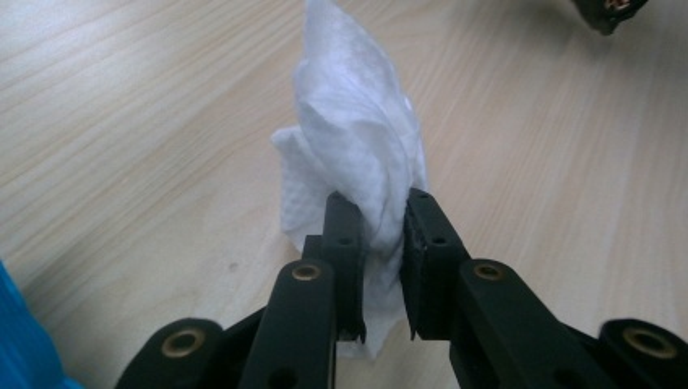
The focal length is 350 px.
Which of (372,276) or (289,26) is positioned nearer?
(372,276)

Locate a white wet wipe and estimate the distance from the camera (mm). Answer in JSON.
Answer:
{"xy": [357, 136], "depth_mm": 91}

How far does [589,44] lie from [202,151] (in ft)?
0.81

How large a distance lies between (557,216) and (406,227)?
0.11 m

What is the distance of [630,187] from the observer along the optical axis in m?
0.17

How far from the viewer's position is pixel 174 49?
0.555ft

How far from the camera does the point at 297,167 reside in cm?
10.8

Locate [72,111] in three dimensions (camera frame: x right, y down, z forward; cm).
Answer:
(-11.3, -3.5, 14.5)

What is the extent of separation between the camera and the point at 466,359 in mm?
70

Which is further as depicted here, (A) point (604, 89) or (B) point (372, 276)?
(A) point (604, 89)

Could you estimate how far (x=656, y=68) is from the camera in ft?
0.74

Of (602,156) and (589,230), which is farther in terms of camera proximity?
(602,156)

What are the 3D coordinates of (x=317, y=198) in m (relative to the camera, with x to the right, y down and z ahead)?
(-0.008, 0.001, 0.107)

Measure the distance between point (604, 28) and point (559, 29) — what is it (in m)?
0.03

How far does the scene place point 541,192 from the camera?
6.48 inches

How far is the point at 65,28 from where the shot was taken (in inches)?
6.48

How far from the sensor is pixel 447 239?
7.6 centimetres
